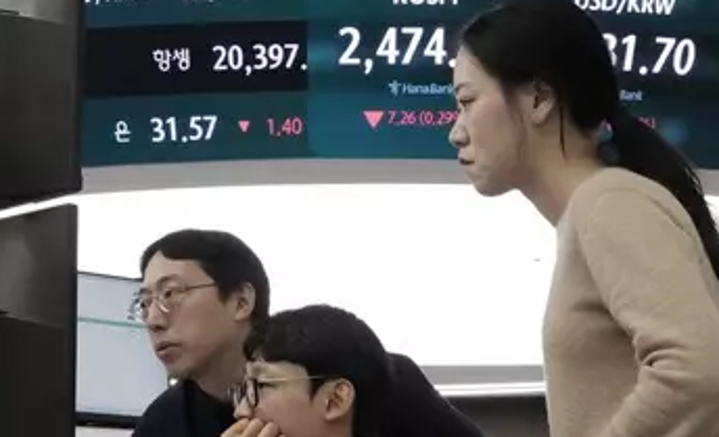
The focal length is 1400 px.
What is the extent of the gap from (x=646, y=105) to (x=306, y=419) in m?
1.86

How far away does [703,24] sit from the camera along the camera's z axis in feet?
10.8

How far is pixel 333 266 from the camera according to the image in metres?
4.26

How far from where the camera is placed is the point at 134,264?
13.9 ft

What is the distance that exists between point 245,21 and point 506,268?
144 cm

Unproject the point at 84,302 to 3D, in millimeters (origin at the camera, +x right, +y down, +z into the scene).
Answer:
(-557, 169, 2824)

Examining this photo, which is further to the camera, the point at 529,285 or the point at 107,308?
the point at 529,285

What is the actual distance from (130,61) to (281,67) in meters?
0.34

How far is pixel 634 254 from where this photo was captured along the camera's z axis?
1.16m

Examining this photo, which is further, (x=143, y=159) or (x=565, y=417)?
(x=143, y=159)

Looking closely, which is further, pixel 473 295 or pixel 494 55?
pixel 473 295

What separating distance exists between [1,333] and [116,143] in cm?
194

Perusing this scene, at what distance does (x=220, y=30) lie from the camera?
318 cm

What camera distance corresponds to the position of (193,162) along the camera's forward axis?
320 centimetres

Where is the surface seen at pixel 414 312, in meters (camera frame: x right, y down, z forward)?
(0.18, 0.31, 4.59)

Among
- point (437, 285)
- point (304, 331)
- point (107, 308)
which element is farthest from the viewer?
point (437, 285)

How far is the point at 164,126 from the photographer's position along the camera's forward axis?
3.18 meters

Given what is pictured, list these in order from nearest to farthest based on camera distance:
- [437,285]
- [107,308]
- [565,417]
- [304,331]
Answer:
[565,417] → [304,331] → [107,308] → [437,285]

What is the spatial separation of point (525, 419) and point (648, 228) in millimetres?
3304

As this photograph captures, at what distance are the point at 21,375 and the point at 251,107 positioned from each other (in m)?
1.98

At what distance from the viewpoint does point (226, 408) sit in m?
2.05

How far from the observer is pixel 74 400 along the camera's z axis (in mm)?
1228

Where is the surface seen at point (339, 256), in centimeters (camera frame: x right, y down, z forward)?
(-6, 11, 419)
